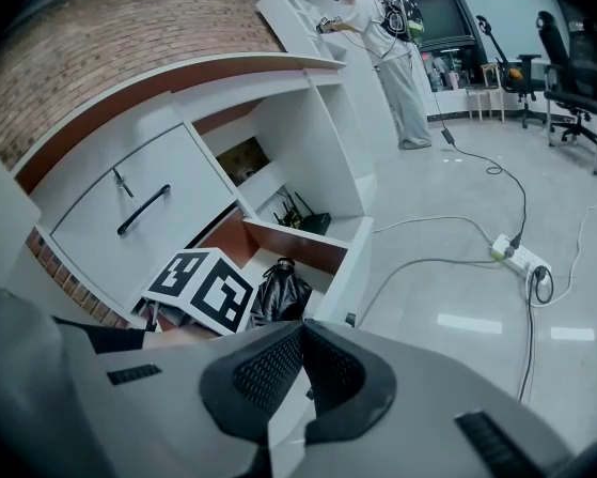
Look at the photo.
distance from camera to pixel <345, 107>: 70 centimetres.
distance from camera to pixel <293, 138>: 69 centimetres.
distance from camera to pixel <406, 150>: 114 centimetres.
